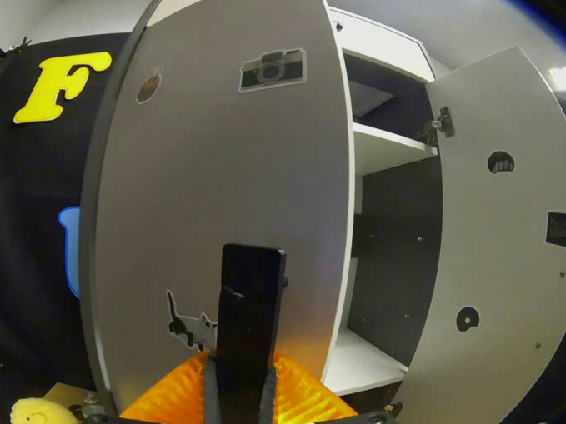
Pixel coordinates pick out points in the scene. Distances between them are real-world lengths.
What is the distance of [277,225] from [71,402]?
2.798ft

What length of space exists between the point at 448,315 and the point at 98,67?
107.9 cm

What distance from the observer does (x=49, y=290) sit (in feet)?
1.573

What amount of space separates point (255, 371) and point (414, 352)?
42.5cm

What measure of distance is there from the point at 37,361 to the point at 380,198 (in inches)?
43.94

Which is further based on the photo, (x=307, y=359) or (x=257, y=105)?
(x=257, y=105)

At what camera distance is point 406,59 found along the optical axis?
39.2 cm

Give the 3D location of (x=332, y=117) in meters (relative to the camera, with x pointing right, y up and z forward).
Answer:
(0.029, 0.060, 0.140)

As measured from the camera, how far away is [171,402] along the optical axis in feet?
0.228

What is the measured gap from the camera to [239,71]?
0.168m

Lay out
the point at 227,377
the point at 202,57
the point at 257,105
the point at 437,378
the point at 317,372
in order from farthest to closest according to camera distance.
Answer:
the point at 437,378 → the point at 202,57 → the point at 257,105 → the point at 317,372 → the point at 227,377

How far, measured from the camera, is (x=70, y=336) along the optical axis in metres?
0.489

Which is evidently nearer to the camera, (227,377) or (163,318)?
(227,377)

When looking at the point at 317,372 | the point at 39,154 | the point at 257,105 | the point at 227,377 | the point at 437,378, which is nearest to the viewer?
the point at 227,377

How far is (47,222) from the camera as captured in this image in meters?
0.492

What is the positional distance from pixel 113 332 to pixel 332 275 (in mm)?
237

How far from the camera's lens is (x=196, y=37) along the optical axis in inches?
7.62

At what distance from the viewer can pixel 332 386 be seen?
34.5cm

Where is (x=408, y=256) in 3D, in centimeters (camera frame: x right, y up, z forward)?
(24.6, -9.1, 46.9)

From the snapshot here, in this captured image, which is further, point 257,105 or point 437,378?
point 437,378

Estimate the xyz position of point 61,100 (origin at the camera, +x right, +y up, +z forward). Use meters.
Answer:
(-0.609, 0.397, 0.507)

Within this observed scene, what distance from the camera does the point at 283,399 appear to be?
0.080 meters

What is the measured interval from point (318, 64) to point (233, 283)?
15.4cm
